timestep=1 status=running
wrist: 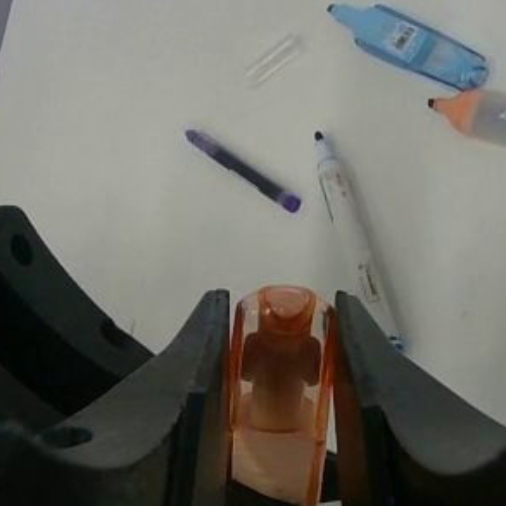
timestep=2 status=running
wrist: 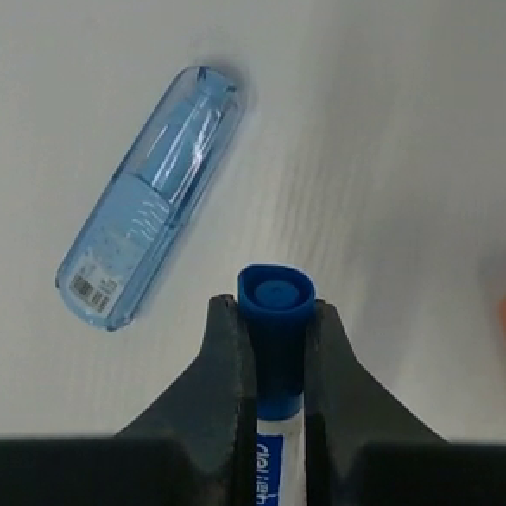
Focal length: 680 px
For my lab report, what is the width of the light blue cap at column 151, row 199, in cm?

2.5 centimetres

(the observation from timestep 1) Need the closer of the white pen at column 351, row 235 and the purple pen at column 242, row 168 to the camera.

the white pen

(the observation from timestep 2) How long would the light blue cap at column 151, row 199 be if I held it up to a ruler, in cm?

8.5 centimetres

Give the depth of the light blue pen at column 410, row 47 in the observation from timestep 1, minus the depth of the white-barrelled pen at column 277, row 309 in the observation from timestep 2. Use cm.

23.2 centimetres

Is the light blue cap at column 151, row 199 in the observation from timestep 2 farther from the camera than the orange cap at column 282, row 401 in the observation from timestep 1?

yes

